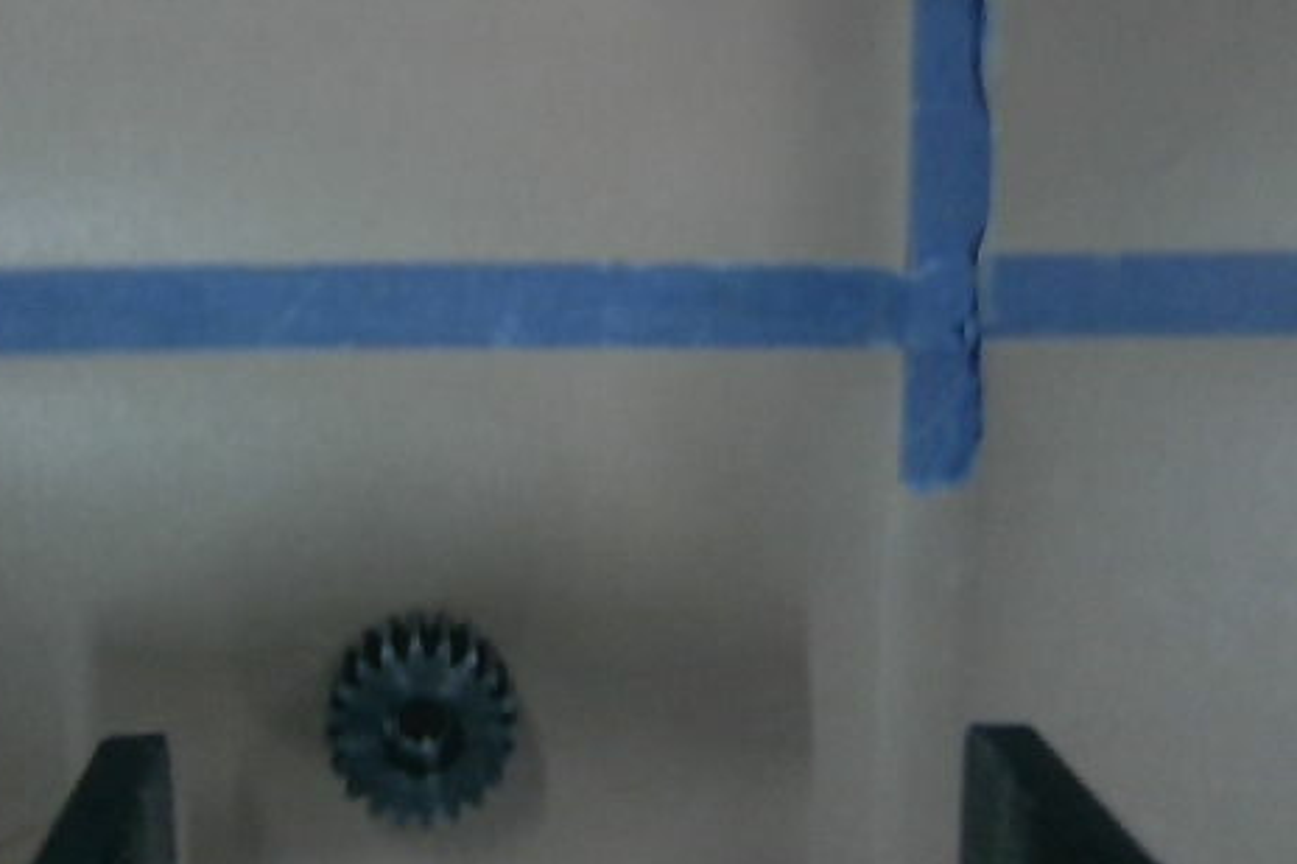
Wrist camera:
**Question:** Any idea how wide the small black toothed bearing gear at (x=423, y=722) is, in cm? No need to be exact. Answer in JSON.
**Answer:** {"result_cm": 2}

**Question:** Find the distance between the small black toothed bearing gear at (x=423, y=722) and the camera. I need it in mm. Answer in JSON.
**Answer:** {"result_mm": 151}

